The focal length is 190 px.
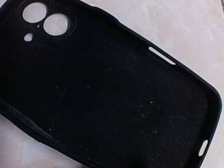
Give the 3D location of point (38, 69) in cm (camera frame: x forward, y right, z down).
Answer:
(10.1, -4.1, -0.8)

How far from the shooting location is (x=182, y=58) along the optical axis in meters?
0.127

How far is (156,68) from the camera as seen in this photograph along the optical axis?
0.117 meters

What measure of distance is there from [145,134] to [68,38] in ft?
0.234

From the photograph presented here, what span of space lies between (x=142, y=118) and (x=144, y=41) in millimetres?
48

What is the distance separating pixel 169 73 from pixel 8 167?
0.367 ft

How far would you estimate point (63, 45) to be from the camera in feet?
0.350

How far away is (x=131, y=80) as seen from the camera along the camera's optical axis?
112 millimetres

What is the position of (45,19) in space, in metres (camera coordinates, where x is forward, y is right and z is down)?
(0.108, -0.040, -0.039)

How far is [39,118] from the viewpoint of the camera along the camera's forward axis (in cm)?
9.6

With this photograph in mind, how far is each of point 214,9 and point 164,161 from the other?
0.444 ft

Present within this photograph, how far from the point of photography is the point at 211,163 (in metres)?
0.115

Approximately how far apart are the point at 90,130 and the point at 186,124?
6.0cm

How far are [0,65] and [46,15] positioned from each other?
41 mm

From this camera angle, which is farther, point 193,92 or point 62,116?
point 193,92

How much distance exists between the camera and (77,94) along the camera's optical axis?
0.103 meters

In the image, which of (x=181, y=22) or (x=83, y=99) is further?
(x=181, y=22)

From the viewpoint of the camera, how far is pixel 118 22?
0.386ft

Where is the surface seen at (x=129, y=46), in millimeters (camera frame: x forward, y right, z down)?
(116, 11, -23)

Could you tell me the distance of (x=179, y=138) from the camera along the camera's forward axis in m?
0.111

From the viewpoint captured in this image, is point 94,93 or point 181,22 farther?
point 181,22
